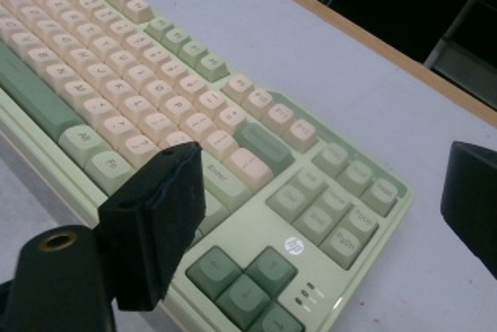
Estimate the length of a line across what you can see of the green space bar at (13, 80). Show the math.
True size ≈ 1.7 cm
Opposite edges: (5, 89), (27, 67)
Size in the image = √((27 - 5)² + (89 - 67)²) = 31 px
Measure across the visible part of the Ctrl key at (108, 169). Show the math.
True size ≈ 1.7 cm
Opposite edges: (95, 182), (120, 158)
Size in the image = √((120 - 95)² + (182 - 158)²) = 35 px
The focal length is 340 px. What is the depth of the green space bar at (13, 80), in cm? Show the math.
Distance from the camera = focal length × true size / size in the image = 340 × 1.7 / 31 = 18.6 cm
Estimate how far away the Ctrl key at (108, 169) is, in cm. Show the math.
Distance from the camera = focal length × true size / size in the image = 340 × 1.7 / 35 = 16.5 cm
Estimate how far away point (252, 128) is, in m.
0.217
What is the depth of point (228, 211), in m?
0.181
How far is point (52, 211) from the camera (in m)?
0.177
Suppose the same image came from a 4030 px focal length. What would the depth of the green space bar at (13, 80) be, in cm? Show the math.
Distance from the camera = focal length × true size / size in the image = 4030 × 1.7 / 31 = 221.0 cm
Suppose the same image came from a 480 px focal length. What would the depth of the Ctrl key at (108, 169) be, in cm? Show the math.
Distance from the camera = focal length × true size / size in the image = 480 × 1.7 / 35 = 23.3 cm
